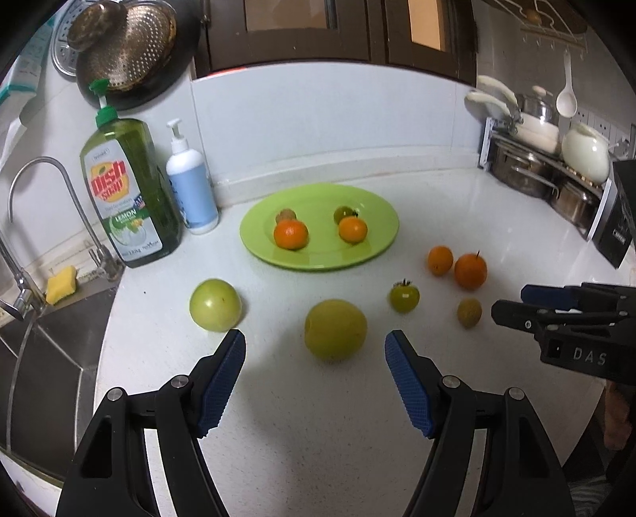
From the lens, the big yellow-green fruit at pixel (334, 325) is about 17.3cm away.
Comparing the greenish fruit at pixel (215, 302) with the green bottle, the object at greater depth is the green bottle.
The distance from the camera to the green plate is 39.4cm.
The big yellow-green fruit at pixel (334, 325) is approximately 4.7cm in width.
